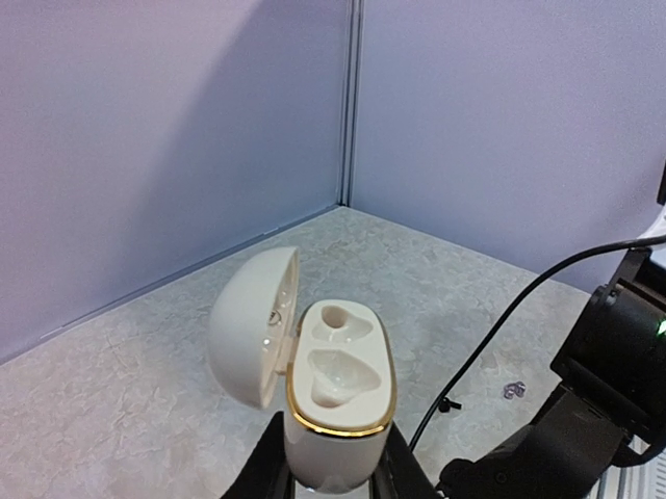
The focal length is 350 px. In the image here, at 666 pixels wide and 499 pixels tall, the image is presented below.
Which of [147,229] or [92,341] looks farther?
[147,229]

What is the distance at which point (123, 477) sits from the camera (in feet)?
0.882

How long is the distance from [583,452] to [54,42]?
64.1 centimetres

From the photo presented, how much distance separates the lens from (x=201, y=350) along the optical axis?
0.454m

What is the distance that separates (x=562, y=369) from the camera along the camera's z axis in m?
0.159

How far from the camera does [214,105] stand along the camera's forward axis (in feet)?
1.952

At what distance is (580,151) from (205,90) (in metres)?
0.748

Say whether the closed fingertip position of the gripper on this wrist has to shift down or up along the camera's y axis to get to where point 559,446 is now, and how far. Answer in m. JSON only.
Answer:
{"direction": "down", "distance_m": 0.021}

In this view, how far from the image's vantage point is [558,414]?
0.111 m

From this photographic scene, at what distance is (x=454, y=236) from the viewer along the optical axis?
0.857 m

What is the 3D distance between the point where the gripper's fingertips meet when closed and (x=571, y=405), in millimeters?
110

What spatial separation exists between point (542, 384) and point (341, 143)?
76.2cm

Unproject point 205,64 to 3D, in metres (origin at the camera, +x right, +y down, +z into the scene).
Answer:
(-0.220, -0.319, 0.547)

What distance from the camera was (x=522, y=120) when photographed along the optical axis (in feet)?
2.140

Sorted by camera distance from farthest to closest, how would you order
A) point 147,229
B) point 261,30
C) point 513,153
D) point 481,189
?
point 481,189 → point 513,153 → point 261,30 → point 147,229

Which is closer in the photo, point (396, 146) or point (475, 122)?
point (475, 122)

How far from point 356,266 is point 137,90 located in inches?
19.76

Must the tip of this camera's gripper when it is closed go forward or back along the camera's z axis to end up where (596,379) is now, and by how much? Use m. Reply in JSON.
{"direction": "forward", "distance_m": 0.048}

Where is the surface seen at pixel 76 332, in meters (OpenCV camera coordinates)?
(-0.399, 0.138, 0.448)

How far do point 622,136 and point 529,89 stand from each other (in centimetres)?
22.5

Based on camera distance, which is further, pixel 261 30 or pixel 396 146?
pixel 396 146

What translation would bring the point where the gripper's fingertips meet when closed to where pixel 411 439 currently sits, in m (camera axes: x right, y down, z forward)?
(0.091, 0.165, 0.255)

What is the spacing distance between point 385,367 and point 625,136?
77.7 centimetres

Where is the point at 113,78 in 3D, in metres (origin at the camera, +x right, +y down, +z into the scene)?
(-0.328, -0.252, 0.428)

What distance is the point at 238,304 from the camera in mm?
75

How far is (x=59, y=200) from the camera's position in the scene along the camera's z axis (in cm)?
42.2

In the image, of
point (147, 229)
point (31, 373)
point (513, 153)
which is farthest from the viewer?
point (513, 153)
